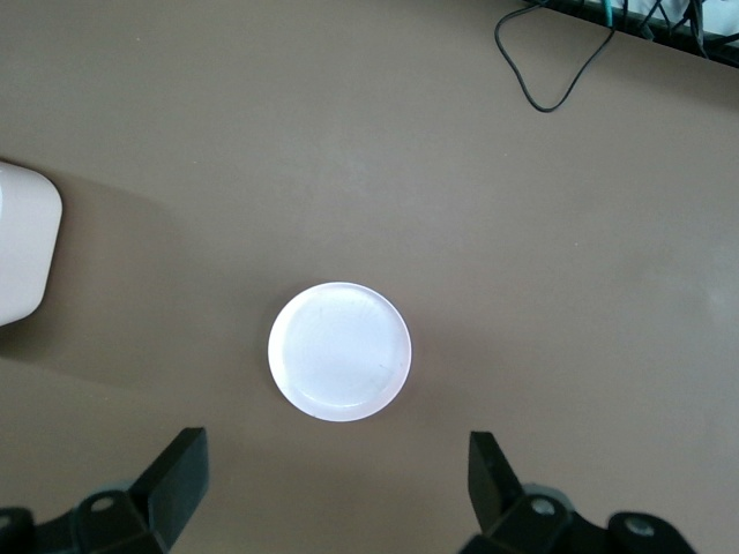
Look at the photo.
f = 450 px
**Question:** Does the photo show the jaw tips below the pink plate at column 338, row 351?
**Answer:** Yes.

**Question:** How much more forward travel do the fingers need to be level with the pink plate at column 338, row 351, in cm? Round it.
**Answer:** Roughly 43 centimetres ahead of the tips.

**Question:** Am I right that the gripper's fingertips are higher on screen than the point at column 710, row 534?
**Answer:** Yes.

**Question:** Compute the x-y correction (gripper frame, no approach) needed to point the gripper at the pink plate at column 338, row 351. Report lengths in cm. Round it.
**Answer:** Move the gripper 3 centimetres to the left and 9 centimetres down.

